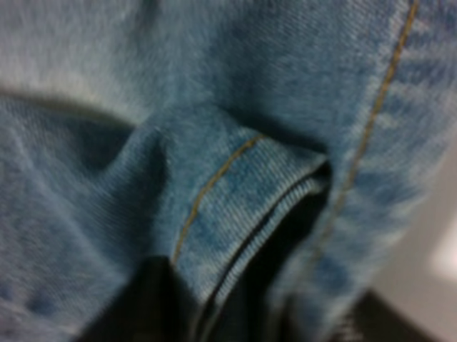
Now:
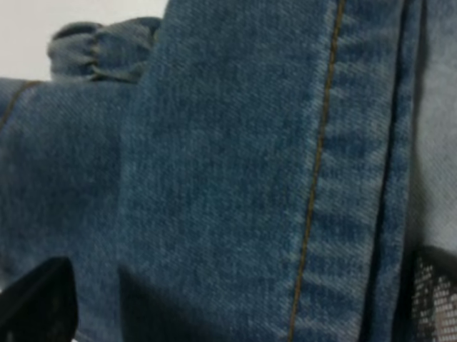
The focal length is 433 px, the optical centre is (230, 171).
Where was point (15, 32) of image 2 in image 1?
out of view
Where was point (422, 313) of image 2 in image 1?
on the gripper
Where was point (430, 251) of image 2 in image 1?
on the gripper
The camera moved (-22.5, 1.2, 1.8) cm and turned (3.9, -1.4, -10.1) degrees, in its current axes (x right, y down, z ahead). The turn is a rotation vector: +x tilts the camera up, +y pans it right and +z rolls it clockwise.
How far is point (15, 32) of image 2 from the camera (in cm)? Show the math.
In image 1: out of view, so can't triangulate
Estimated depth ≈ 21.2 cm
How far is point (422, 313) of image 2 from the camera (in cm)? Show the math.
In image 1: it moves with the camera, so can't triangulate
Estimated depth ≈ 10.4 cm
